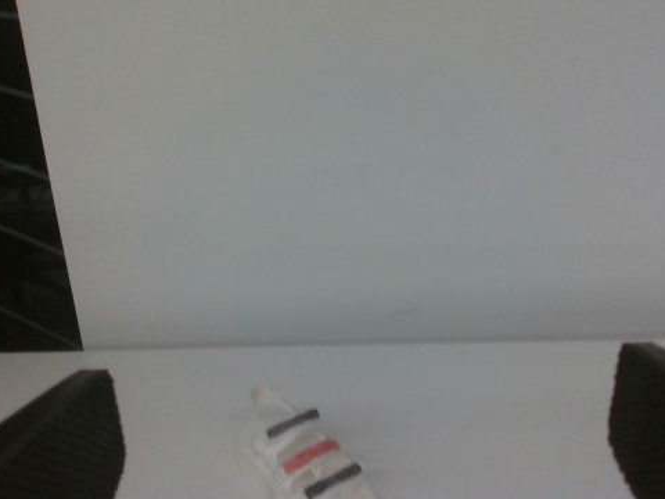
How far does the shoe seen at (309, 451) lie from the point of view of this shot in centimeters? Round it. The shoe seen at (309, 451) sits 38 cm from the camera.
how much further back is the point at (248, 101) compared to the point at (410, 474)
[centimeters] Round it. From the camera, the point at (248, 101) is more distant than the point at (410, 474) by 15 cm.
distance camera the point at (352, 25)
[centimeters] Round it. The z-distance from the camera to the point at (352, 25) is 57 cm.
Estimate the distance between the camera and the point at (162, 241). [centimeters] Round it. The distance between the lens and the point at (162, 241) is 65 cm.
